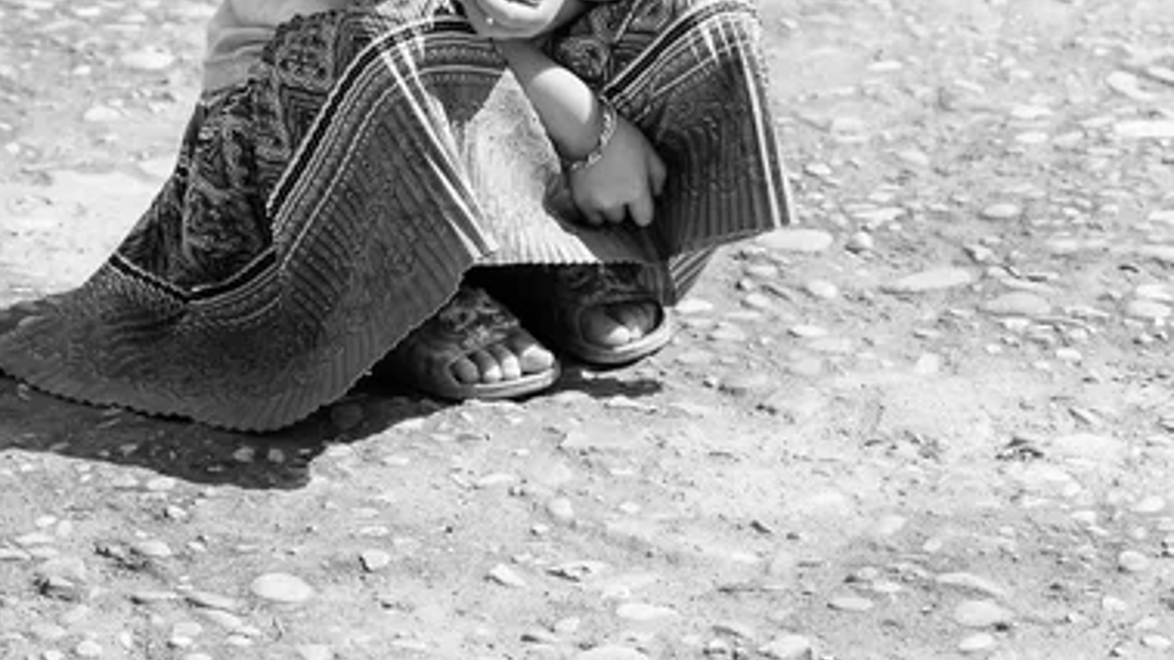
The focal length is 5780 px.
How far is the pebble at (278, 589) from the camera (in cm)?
466.6
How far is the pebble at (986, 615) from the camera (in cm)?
458.9
